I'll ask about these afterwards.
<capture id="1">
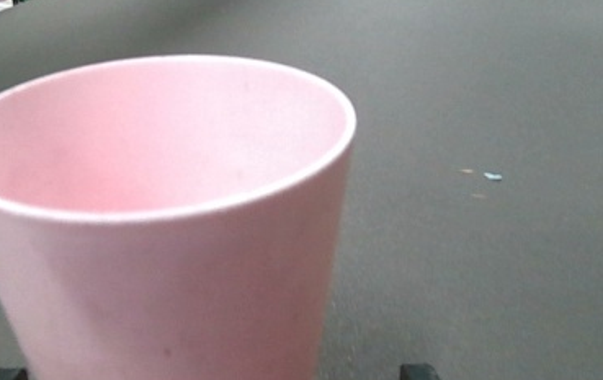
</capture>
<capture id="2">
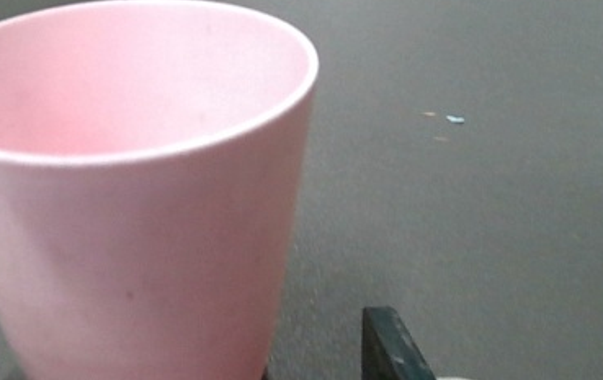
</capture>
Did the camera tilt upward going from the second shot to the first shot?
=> Yes
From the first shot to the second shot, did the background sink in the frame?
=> No
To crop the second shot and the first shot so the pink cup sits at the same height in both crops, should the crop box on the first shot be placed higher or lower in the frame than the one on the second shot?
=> Lower
